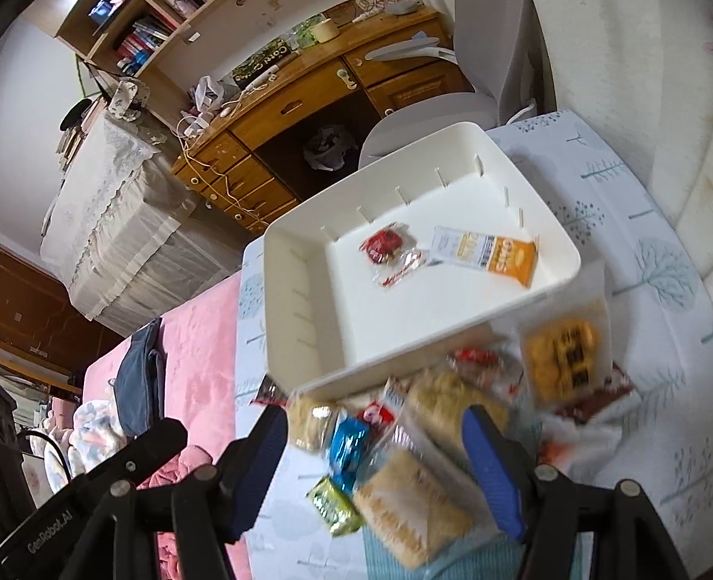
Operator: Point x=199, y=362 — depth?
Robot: In this image, the depth of point x=199, y=362 is roughly 76.2 cm.
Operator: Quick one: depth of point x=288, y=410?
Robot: From where the picture was taken, point x=288, y=410 is about 36.1 cm away.
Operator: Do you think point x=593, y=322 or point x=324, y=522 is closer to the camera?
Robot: Between point x=593, y=322 and point x=324, y=522, the one more in the foreground is point x=593, y=322.
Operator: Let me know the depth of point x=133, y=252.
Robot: The distance from the camera to point x=133, y=252 is 136.2 cm.
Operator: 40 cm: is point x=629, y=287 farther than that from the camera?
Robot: No
